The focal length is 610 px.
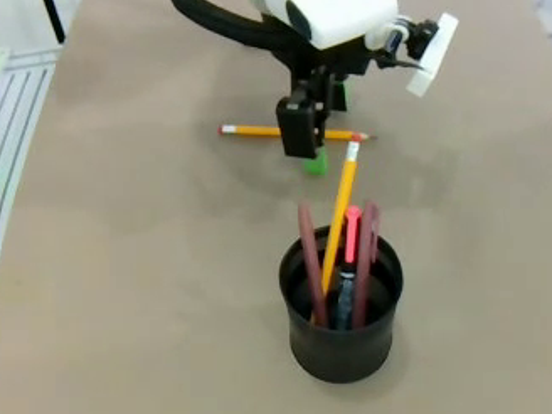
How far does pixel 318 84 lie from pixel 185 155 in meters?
0.172

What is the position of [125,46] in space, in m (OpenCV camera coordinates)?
(-0.186, -0.200, 0.726)

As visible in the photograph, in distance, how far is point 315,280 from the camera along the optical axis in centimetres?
41.1

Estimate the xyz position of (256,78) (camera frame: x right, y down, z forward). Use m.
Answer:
(-0.022, -0.142, 0.667)

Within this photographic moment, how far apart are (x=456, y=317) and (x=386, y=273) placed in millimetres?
102

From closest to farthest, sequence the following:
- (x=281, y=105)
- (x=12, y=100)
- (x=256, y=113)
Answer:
(x=281, y=105), (x=256, y=113), (x=12, y=100)

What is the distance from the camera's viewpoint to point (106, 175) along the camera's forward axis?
603mm

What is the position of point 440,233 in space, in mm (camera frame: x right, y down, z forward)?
(145, 22, 530)

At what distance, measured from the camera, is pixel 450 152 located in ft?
1.914

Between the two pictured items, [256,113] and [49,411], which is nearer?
[49,411]

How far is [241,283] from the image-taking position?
517 mm

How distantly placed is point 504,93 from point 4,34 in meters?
1.770

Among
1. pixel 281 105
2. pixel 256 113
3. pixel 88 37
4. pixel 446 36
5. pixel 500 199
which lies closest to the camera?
pixel 446 36

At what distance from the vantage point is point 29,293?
53.2 cm

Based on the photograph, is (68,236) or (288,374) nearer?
(288,374)

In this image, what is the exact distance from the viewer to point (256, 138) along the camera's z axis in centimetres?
61.5

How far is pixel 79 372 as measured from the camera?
0.481m

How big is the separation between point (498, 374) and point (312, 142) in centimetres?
24.2

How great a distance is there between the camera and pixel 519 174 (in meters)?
0.562

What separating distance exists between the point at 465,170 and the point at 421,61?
0.161 meters

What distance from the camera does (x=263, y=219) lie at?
555mm

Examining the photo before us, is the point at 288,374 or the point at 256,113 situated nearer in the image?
the point at 288,374

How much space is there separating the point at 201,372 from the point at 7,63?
73.4 centimetres
